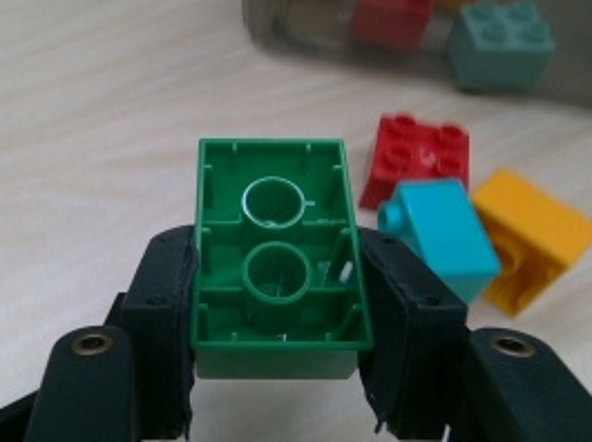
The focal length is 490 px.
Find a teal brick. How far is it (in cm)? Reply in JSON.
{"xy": [501, 45], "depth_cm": 19.3}
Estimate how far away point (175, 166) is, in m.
0.189
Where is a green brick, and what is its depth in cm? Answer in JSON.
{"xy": [280, 306], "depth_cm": 9.0}
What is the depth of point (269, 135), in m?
0.199
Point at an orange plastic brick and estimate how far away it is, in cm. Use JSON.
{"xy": [541, 233], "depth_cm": 13.3}
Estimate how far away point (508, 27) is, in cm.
18.6
